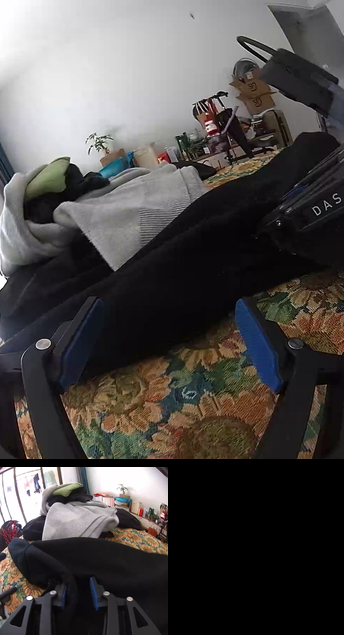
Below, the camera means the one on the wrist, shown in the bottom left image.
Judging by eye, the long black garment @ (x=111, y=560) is 13 centimeters from the camera.
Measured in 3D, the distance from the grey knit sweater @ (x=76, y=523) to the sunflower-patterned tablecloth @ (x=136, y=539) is 23 centimeters.
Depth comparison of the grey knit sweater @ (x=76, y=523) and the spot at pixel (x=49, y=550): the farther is the grey knit sweater @ (x=76, y=523).
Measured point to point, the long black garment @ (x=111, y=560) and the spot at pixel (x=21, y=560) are 17 centimeters apart.
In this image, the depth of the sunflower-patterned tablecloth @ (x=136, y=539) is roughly 25 centimeters.
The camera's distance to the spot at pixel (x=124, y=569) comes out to 12 centimeters.
